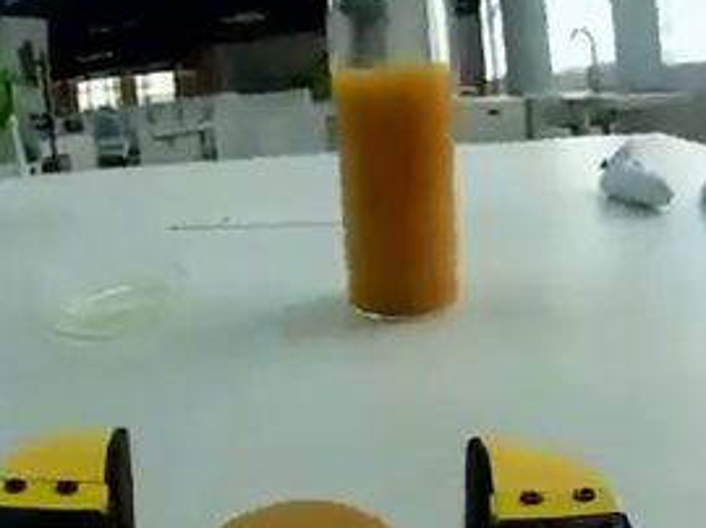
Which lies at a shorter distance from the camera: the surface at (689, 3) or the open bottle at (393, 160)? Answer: the open bottle at (393, 160)
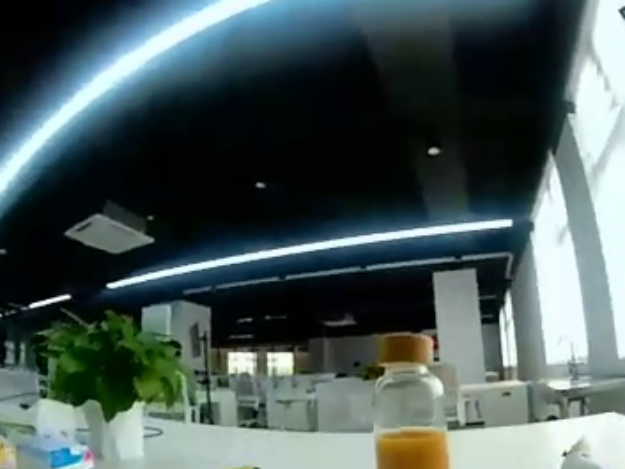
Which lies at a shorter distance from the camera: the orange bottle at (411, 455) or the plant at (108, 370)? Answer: the orange bottle
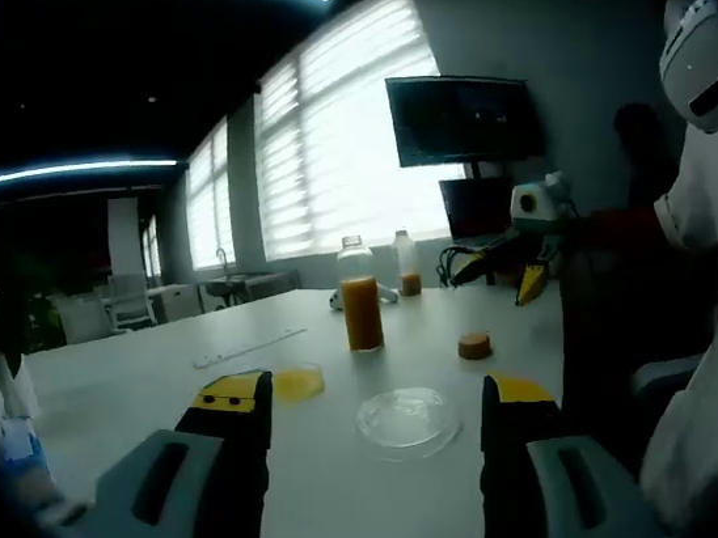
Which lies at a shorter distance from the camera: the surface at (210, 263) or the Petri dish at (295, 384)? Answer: the Petri dish at (295, 384)
